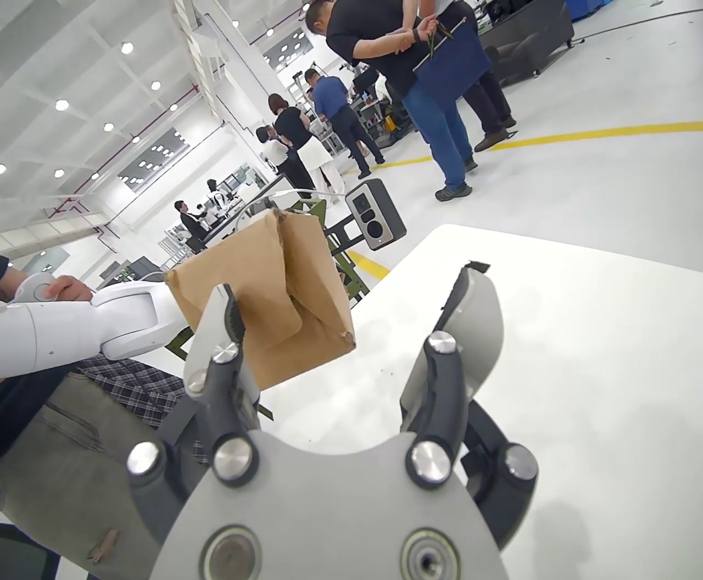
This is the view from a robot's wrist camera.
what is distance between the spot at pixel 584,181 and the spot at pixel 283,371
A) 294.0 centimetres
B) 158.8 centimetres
B) 158.8 centimetres
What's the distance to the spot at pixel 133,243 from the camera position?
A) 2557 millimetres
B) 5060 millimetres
B) 5060 millimetres
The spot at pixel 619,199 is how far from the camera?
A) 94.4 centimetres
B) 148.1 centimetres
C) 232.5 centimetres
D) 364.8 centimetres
A) 94.4 centimetres
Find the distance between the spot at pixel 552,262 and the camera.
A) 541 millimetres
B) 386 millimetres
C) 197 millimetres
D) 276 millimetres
B) 386 millimetres
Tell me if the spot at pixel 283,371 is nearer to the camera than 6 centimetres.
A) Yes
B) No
B) No
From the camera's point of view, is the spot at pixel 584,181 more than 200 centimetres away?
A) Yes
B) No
B) No
